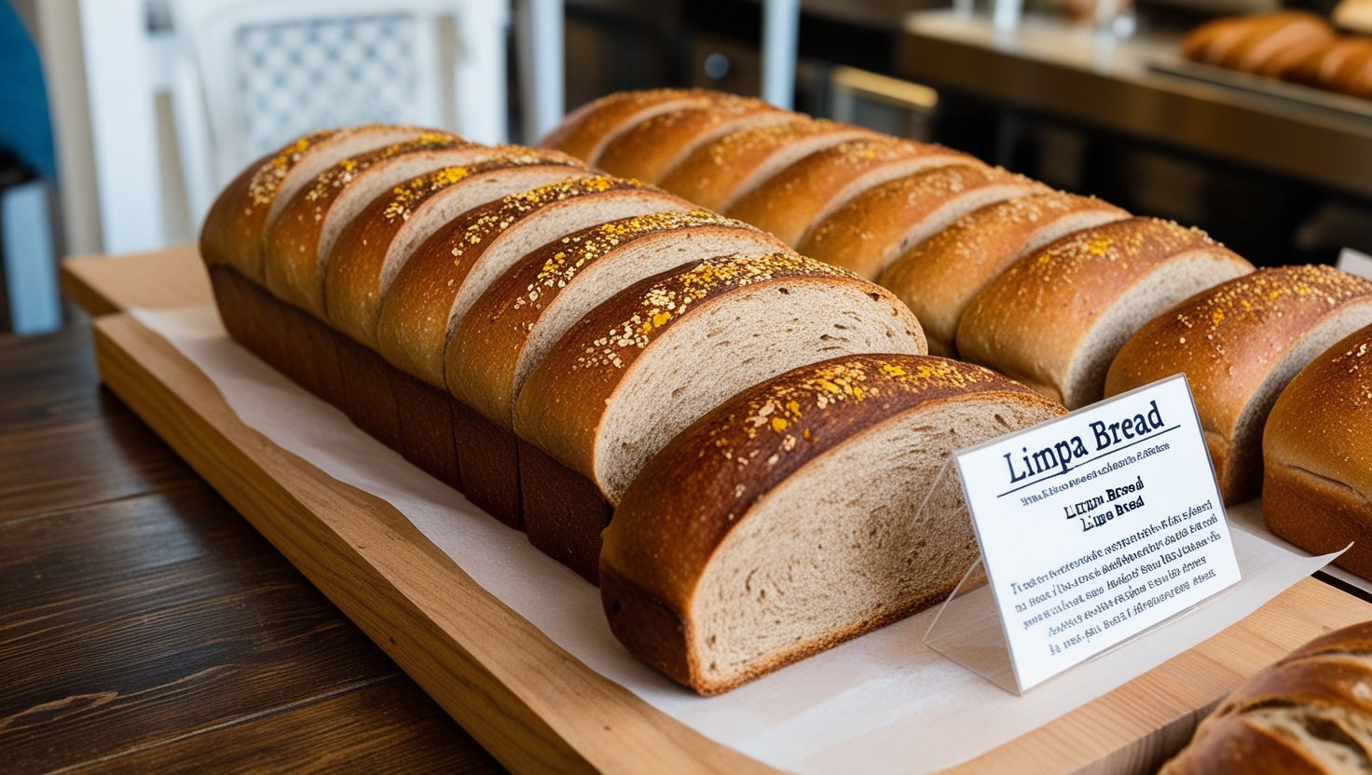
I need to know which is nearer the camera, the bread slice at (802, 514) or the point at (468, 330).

The bread slice at (802, 514).

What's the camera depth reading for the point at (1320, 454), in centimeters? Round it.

56 centimeters.

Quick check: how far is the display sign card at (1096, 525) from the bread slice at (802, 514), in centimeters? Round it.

8 centimeters.

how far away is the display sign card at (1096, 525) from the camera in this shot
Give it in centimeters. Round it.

51 centimeters.

